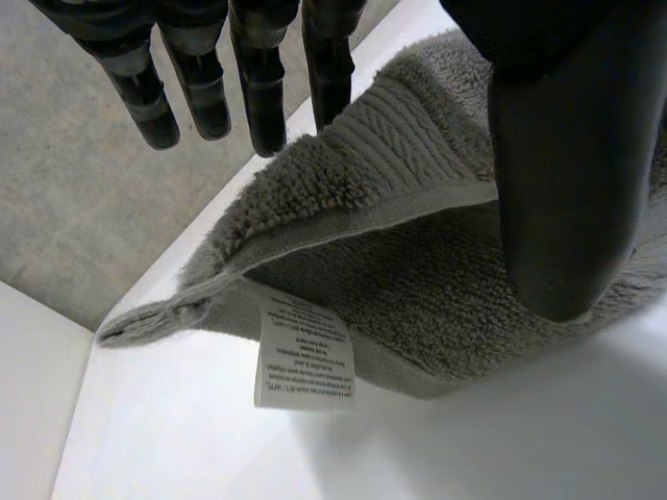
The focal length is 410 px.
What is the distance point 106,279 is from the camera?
66.8cm

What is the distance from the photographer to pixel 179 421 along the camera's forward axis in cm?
31.0

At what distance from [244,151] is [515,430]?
63.0 cm

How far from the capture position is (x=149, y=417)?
34.5 centimetres

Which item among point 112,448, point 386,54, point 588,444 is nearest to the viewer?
point 588,444

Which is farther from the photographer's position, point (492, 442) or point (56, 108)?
point (56, 108)

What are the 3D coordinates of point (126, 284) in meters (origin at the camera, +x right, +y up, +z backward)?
(-0.348, -0.053, -0.682)

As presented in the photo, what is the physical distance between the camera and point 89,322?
671mm

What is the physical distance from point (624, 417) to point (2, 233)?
2.453ft

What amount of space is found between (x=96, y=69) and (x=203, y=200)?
9.36 inches

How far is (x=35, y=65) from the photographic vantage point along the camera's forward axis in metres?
0.551

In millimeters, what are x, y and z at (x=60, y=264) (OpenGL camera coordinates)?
(-428, -17, -636)

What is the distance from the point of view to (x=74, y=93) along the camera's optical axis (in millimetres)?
576

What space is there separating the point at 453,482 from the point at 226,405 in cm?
17.7

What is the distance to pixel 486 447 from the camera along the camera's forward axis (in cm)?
15.3

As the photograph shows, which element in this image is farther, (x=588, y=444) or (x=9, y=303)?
(x=9, y=303)

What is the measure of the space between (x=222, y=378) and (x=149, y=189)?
1.473 ft

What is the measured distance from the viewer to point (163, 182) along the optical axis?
0.657 m

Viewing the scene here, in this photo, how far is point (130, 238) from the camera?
0.664m

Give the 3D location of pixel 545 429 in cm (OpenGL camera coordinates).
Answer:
(7.5, -6.3, -14.5)

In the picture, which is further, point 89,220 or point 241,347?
point 89,220

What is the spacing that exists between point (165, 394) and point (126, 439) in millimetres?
50

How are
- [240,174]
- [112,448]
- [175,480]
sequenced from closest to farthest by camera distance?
[175,480], [112,448], [240,174]
